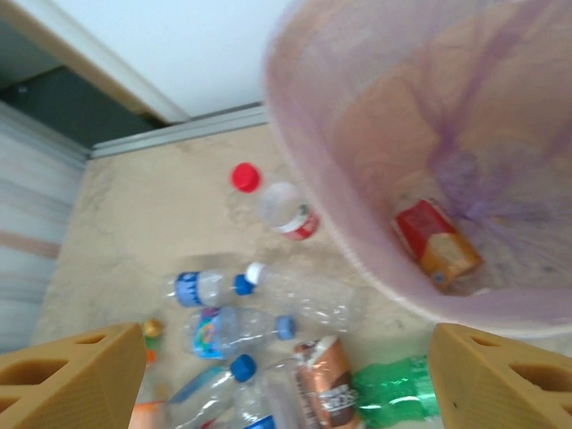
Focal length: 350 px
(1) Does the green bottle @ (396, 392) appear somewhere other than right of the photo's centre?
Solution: no
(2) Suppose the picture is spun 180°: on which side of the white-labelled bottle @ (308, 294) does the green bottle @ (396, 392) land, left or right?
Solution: left
